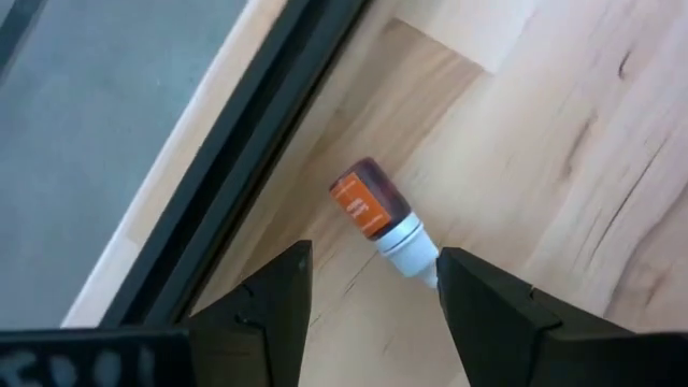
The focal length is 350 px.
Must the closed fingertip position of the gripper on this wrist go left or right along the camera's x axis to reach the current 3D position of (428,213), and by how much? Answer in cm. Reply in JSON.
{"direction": "right", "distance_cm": 1.9}

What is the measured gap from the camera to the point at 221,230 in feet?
0.382

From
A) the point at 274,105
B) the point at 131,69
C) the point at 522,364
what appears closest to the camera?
the point at 522,364

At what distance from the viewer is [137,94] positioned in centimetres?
64.7

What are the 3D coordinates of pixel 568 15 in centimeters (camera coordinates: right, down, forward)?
(8.0, -6.5, 12.4)

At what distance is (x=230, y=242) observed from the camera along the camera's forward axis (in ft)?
0.431

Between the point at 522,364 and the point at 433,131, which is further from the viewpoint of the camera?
the point at 433,131

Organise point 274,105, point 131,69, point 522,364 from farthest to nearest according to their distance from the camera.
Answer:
point 131,69, point 274,105, point 522,364

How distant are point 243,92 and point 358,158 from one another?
0.045 meters

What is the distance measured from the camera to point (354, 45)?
0.129 meters

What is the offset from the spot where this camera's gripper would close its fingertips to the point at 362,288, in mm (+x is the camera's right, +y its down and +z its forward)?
(-4, 15, 18)

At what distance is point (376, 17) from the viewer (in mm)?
128

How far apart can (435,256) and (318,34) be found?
83 mm

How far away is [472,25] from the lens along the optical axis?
126mm

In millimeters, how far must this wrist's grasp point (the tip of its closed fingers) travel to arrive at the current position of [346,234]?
22

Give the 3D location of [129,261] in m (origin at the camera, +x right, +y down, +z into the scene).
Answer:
(-0.084, 0.025, 0.134)

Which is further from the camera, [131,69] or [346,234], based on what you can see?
[131,69]

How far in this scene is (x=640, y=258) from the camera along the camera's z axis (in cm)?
12.1

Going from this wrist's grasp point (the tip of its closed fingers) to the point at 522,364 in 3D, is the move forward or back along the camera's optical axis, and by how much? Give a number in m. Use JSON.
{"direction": "back", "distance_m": 0.045}

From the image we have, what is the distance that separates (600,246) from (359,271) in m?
0.086

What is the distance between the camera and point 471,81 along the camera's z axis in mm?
126

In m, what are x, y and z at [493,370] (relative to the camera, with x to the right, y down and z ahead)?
(0.032, 0.037, 0.074)

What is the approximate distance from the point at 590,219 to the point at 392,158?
7.3cm

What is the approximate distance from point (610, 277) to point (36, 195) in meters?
0.882

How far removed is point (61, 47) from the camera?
2.171ft

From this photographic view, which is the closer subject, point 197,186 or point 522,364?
point 522,364

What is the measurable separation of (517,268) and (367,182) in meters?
0.064
